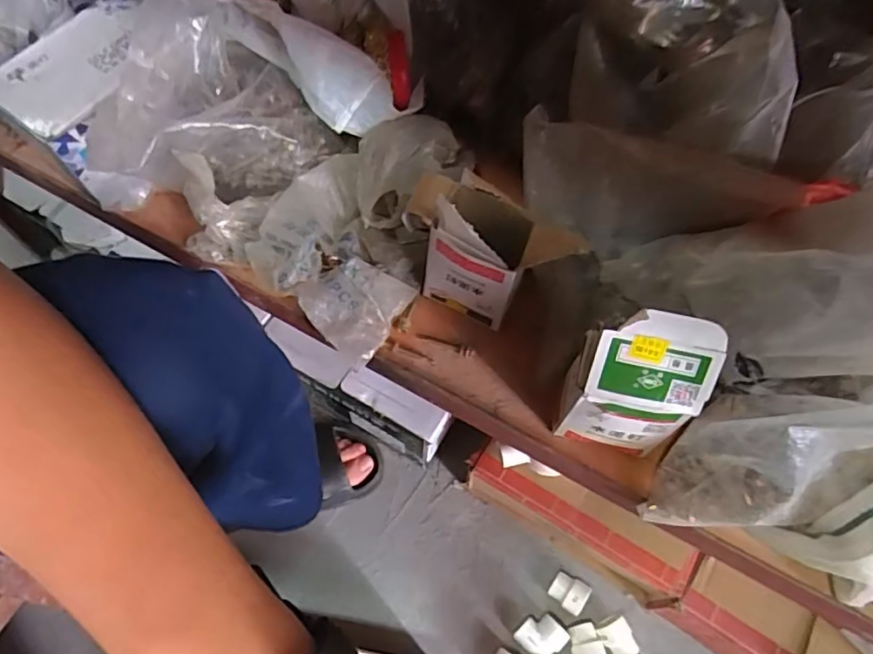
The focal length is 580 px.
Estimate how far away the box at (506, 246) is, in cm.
43.9
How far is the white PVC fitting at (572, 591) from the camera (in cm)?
65.7
